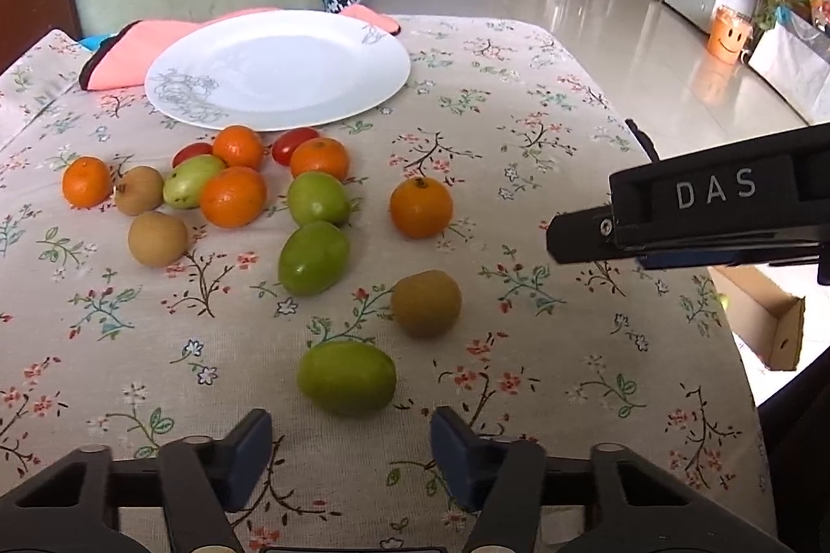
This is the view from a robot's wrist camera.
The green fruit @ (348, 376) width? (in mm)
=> ~36 millimeters.
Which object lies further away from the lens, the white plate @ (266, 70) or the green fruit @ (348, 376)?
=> The white plate.
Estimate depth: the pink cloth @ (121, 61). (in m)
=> ~0.336 meters.
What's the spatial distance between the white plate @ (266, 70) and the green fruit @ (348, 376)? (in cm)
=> ~27.9 centimeters.
